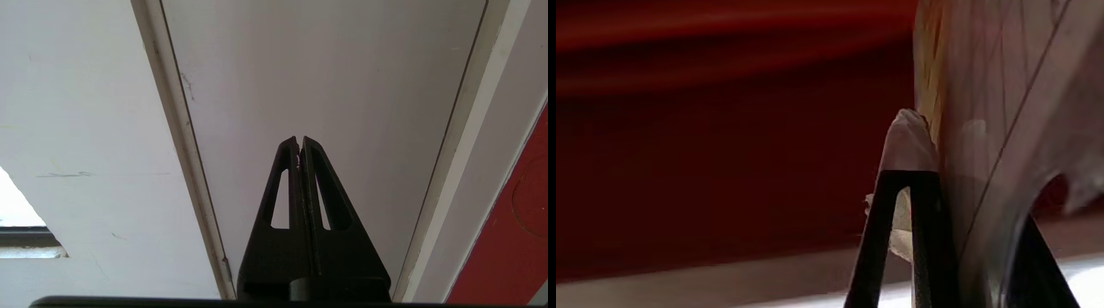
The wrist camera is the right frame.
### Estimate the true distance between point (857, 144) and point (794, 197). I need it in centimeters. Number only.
4.4

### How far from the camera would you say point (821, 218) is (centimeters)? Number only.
28.8

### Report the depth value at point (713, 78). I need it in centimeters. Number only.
31.9

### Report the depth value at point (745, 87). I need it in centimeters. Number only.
31.9

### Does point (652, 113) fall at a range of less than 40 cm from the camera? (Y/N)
Y

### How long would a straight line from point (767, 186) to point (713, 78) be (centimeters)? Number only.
6.7

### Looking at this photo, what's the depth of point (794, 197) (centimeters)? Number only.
29.3

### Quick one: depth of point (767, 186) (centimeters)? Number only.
29.5

